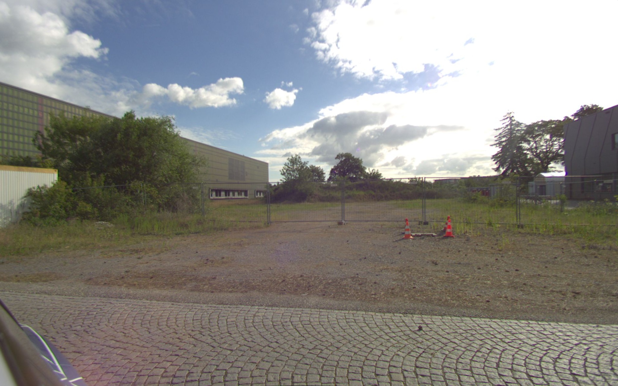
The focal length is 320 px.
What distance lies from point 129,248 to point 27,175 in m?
8.08

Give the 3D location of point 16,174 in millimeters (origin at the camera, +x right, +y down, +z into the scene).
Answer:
(-11662, -699, 13026)

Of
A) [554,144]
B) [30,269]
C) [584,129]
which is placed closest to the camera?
[30,269]

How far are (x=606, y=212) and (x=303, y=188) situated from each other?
140ft

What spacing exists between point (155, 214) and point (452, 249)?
13733mm

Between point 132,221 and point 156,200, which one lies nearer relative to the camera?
point 132,221

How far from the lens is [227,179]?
64.5 metres

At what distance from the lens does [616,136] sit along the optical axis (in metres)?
34.2

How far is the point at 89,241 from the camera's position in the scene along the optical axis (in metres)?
10.4

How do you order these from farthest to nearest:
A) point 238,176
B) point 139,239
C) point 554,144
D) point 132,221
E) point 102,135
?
point 554,144, point 238,176, point 102,135, point 132,221, point 139,239

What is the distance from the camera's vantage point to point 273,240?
10305 millimetres

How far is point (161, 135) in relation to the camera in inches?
767

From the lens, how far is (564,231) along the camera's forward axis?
10.7 metres

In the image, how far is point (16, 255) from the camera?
8402 mm

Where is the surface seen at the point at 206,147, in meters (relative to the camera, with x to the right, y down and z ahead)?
(-17.17, -7.66, 56.35)

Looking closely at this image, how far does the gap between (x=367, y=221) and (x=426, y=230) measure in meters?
4.85

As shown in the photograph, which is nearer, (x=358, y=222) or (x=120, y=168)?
(x=358, y=222)

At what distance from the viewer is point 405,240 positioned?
374 inches

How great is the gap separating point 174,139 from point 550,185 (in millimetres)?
60575

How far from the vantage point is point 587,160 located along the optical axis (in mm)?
38682

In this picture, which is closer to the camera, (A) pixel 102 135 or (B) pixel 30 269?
(B) pixel 30 269

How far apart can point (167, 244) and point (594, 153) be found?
4731cm

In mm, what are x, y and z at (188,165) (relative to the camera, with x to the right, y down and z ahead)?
(-8164, -1827, 22725)
